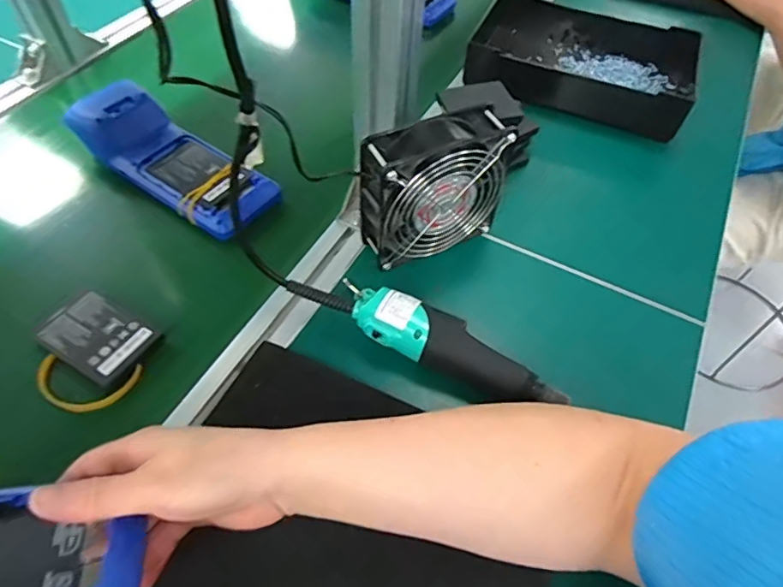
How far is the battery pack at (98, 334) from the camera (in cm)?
41.3
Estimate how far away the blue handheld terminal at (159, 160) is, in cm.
50.9
